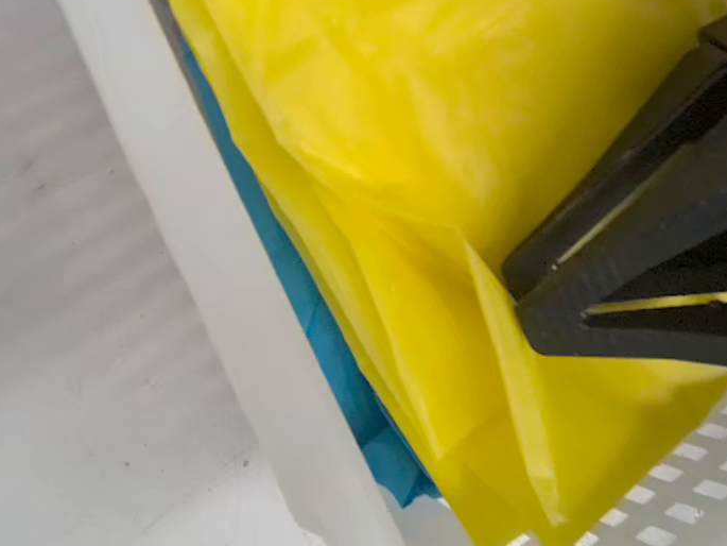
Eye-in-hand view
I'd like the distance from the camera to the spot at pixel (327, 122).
Approx. 17.1 cm.
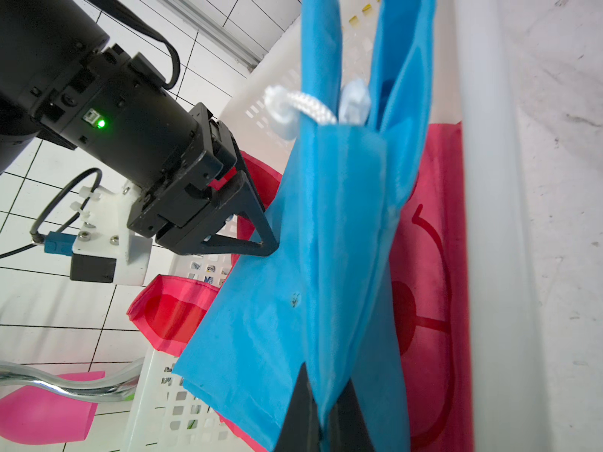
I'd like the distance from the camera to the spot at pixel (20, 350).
Approx. 40.1 cm.
